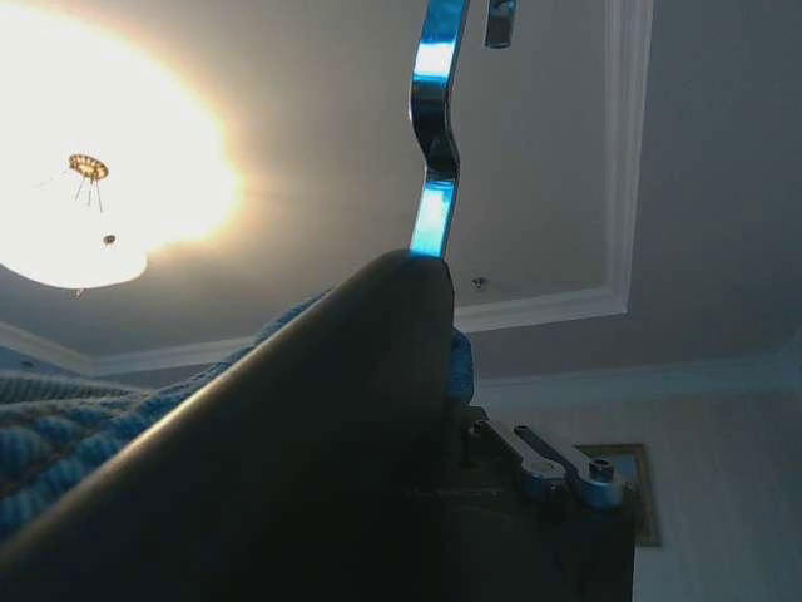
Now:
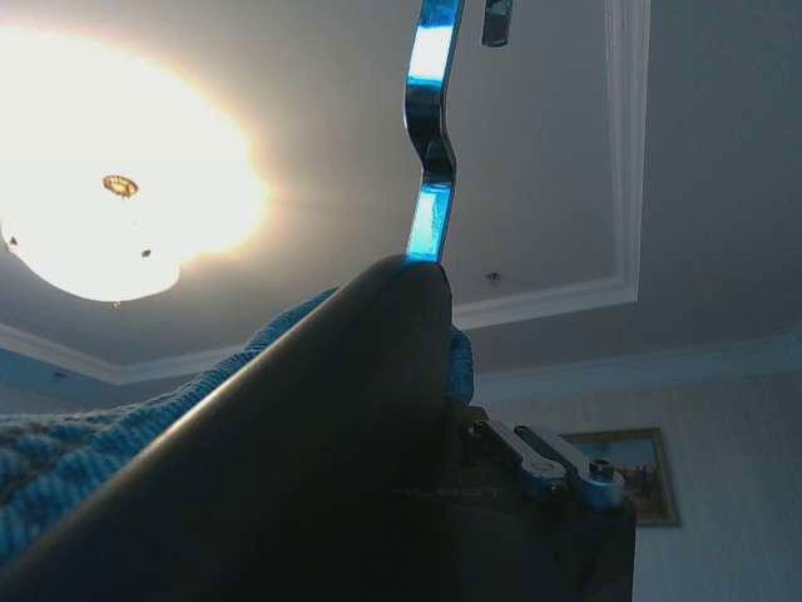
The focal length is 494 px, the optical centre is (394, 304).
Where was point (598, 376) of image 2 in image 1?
[583, 388]
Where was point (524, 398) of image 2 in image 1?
[507, 407]
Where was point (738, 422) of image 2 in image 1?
[724, 440]
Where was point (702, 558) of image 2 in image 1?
[681, 579]
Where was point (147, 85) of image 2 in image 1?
[115, 60]
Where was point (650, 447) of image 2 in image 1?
[633, 463]
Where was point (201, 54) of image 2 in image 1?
[173, 28]
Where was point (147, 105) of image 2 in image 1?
[116, 82]
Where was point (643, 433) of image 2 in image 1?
[627, 448]
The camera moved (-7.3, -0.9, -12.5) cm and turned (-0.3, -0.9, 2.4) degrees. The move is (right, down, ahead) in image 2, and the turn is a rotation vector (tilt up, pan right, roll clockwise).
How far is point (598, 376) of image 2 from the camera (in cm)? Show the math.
In image 1: (583, 388)
Lens distortion: small
With the camera's turn undone = (583, 388) rotated by (0.3, 0.9, -2.4) degrees = (595, 378)
Parallax in x = 595 - 598 = -3 px, too small to triangulate
Estimated depth ≈ 472.7 cm
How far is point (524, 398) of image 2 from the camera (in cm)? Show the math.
In image 1: (507, 407)
Lens distortion: small
With the camera's turn undone = (507, 407) rotated by (0.3, 0.9, -2.4) degrees = (519, 400)
Parallax in x = 519 - 524 = -5 px, too small to triangulate
Estimated depth ≈ 490.3 cm
